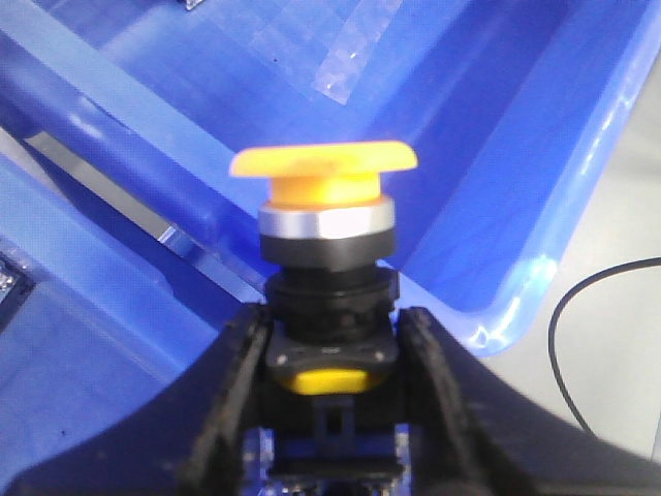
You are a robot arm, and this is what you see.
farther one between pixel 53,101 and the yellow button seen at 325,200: pixel 53,101
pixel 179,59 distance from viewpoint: 38.4 centimetres
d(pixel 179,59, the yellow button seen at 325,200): 32.3 centimetres
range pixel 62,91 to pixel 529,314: 19.3 centimetres
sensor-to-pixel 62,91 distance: 19.3 centimetres
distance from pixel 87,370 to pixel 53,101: 17.8 centimetres
